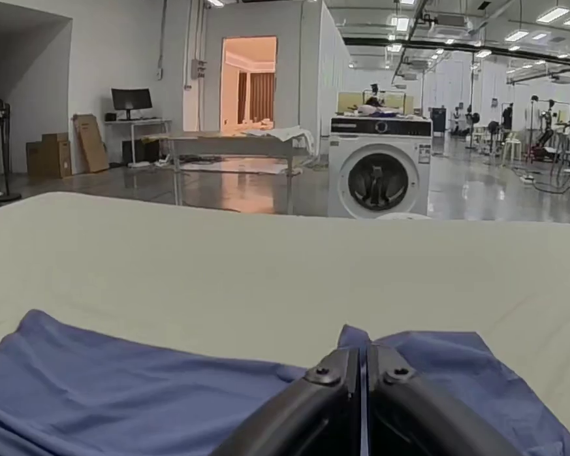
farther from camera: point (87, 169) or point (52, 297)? Point (87, 169).
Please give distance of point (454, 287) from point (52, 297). ~2.3 feet.
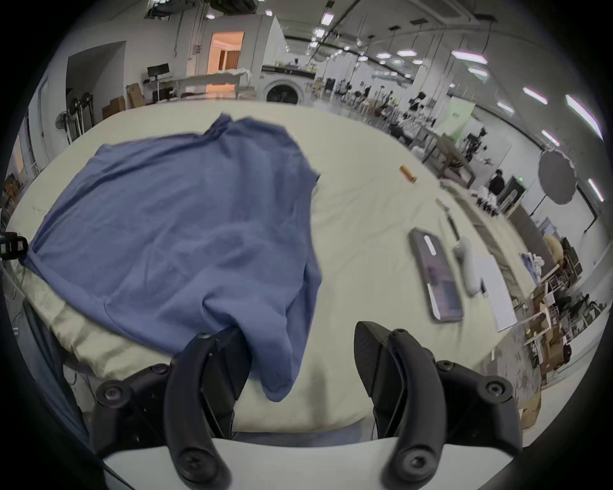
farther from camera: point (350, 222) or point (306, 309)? Point (350, 222).
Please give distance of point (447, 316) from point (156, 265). ~1.2 feet.
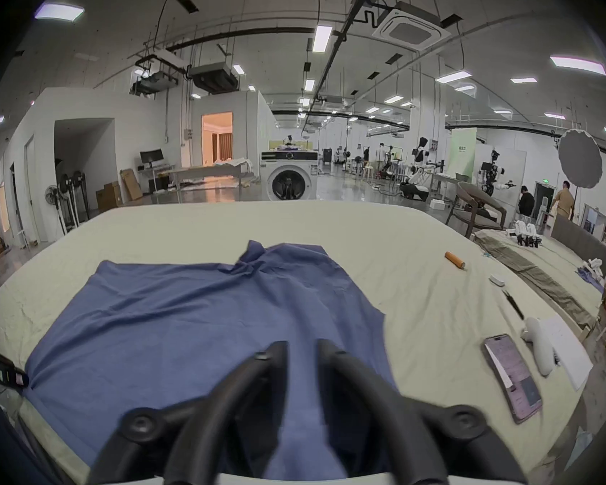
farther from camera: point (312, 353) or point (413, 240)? Point (413, 240).
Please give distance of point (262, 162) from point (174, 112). ~18.9 feet.
